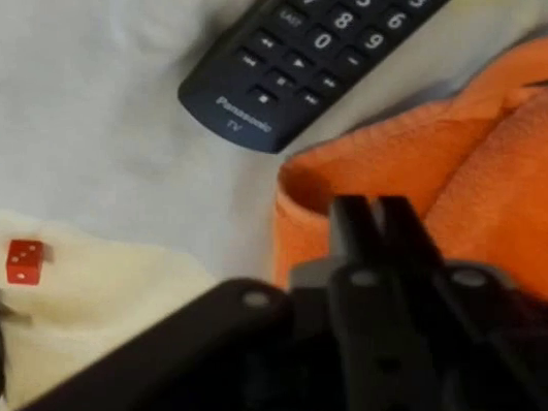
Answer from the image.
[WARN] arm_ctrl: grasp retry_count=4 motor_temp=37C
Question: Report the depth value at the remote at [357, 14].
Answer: 10.2 inches, roughly.

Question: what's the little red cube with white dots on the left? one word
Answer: Die

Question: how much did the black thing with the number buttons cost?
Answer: Can't tell its price from the photo.

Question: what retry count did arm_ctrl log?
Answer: It logged a retry count of 4.

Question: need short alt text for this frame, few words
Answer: Panasonic TV remote by orange cloth

